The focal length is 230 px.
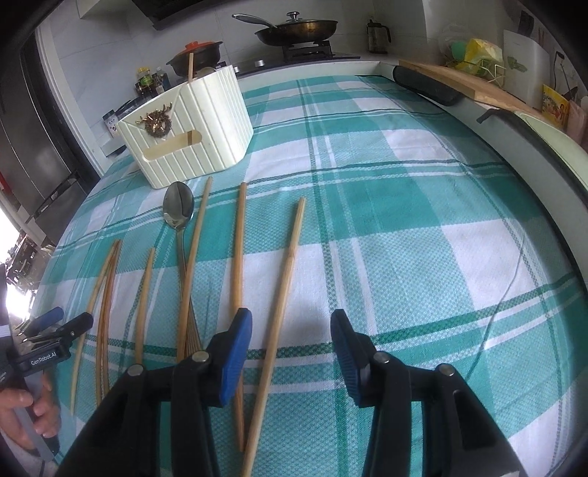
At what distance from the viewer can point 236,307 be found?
0.487ft

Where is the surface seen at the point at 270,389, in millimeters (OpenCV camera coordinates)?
(-12, 80, 116)

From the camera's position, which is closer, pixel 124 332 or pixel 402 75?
pixel 124 332

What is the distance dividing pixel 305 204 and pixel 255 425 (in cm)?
17.6

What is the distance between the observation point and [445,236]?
0.149m

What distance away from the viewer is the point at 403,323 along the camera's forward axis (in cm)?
12.2

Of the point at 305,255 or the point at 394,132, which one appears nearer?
the point at 305,255

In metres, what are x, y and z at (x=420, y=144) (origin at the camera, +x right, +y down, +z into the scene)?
(0.168, -0.141, 0.230)

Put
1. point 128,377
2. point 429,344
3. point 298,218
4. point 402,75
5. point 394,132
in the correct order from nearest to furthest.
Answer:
point 128,377 → point 429,344 → point 298,218 → point 394,132 → point 402,75

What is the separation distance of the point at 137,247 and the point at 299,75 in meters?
0.613

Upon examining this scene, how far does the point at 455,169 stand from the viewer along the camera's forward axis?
0.632 ft

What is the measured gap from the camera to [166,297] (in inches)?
6.72

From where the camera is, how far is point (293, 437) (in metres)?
0.096

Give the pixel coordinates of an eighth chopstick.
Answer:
(190, 66)

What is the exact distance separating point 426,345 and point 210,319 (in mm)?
146

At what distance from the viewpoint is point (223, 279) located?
0.557 feet

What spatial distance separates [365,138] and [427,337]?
0.245 m

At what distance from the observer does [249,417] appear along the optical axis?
106 millimetres
